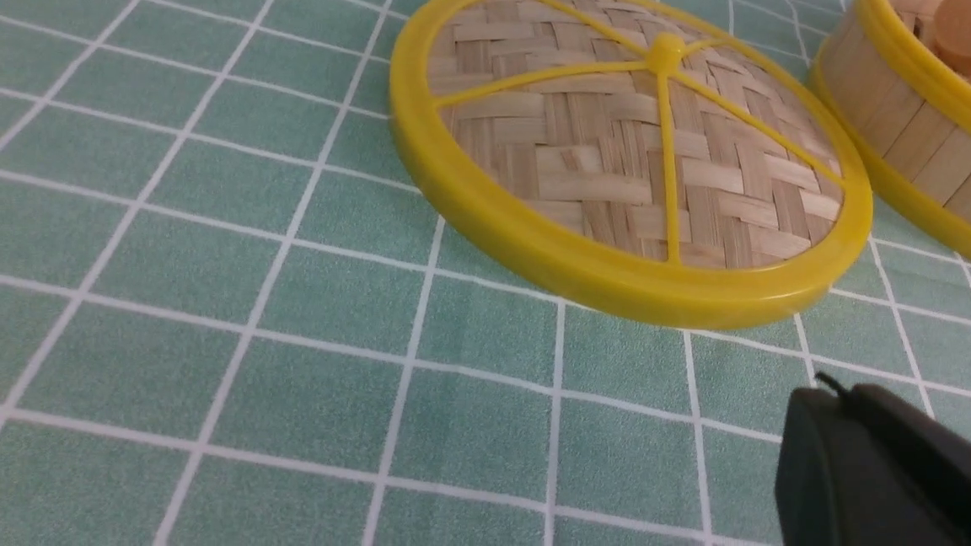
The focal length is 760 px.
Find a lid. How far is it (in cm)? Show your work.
Position in the image: (629, 158)
Endpoints: (391, 66), (864, 246)
Size in pixels = sqrt((864 - 391)**2 + (246 - 66)**2) = 506 px
True size ~ 20.6 cm
Distance from the camera = focal length * true size / size in pixels = 760 * 20.6 / 506 = 30.9 cm
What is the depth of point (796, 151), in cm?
33.4
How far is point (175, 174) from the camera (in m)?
0.26
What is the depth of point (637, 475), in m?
0.23
